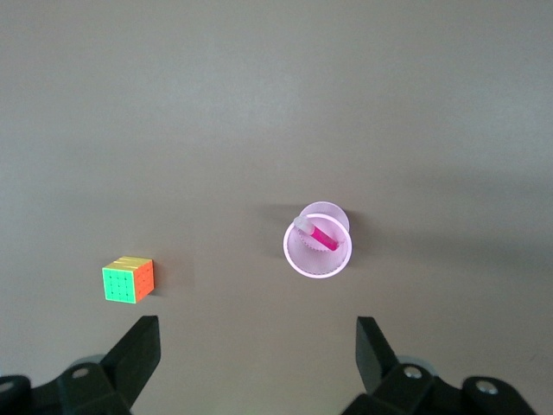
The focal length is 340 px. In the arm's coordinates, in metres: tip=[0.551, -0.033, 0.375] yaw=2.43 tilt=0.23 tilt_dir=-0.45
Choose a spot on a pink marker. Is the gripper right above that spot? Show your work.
Pink marker: pixel (302, 222)
Where the gripper would land: (325, 215)
Error right in the image ≈ -0.020 m
Error up in the image ≈ 0.008 m (measured in the arm's xy plane; from this camera angle, the point appears below the landing spot)
Image right, in the arm's axes = (cos(yaw), sin(yaw)) = (cos(2.43), sin(2.43)) = (-0.757, 0.653)
Image up, in the arm's axes = (-sin(yaw), cos(yaw)) = (-0.653, -0.757)
Move = error right × image right + error up × image up = -0.020 × (-0.757, 0.653) + 0.008 × (-0.653, -0.757) = (0.010, -0.019) m
Goal = tip + move = (0.551, -0.033) + (0.010, -0.019) = (0.561, -0.052) m
Distance to move = √(0.010² + (-0.019)²) = 0.021 m
Lined up (within 0.02 m)? 0.021 ≥ 0.02, so no
